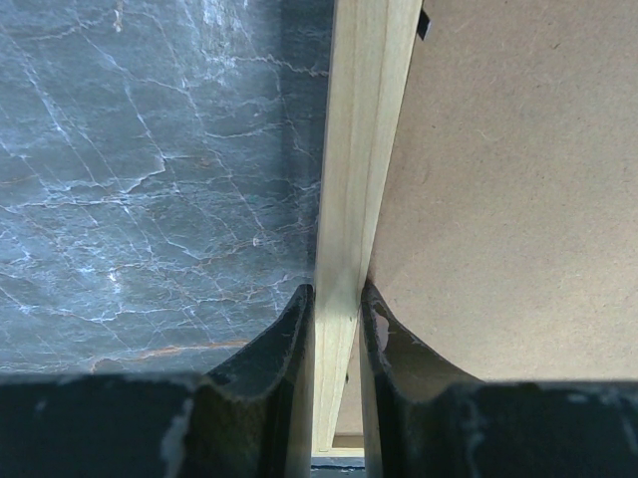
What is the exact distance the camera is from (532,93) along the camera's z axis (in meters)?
0.095

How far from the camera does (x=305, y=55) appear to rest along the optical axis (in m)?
0.098

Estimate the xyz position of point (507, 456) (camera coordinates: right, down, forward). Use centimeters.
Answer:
(1.3, 1.5, 2.9)

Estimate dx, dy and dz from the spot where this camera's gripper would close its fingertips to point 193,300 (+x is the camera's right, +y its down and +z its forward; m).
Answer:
(-0.054, 0.004, 0.016)

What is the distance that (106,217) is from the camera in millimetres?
136

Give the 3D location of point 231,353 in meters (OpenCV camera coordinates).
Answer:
(-0.039, 0.051, 0.195)

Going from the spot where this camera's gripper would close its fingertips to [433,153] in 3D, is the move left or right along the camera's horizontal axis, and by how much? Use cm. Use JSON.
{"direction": "right", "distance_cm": 2.2}

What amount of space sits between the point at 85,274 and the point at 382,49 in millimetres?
128

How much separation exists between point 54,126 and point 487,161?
111 mm

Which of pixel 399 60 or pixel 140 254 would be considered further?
pixel 140 254

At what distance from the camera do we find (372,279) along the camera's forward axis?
5.66 inches

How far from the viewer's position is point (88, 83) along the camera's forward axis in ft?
0.341

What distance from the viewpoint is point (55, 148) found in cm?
11.8

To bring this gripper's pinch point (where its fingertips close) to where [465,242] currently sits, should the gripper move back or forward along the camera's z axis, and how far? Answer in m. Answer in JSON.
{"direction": "back", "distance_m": 0.019}

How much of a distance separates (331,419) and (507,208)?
0.141m

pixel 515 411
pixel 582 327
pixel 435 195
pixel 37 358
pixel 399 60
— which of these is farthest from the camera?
pixel 37 358

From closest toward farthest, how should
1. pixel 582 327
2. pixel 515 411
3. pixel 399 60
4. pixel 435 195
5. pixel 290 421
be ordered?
pixel 515 411
pixel 290 421
pixel 399 60
pixel 435 195
pixel 582 327

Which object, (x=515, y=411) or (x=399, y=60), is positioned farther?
(x=399, y=60)

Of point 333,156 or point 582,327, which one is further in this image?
point 582,327

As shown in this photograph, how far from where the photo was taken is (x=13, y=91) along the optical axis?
4.17 inches

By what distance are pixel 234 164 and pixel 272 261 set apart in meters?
0.041

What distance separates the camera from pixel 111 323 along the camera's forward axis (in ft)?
0.584

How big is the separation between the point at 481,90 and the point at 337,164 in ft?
0.123

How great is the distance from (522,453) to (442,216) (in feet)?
0.321

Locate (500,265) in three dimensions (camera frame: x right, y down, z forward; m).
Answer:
(0.059, 0.009, 0.137)

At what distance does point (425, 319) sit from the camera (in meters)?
0.160

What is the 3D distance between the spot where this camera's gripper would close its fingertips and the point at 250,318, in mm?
44
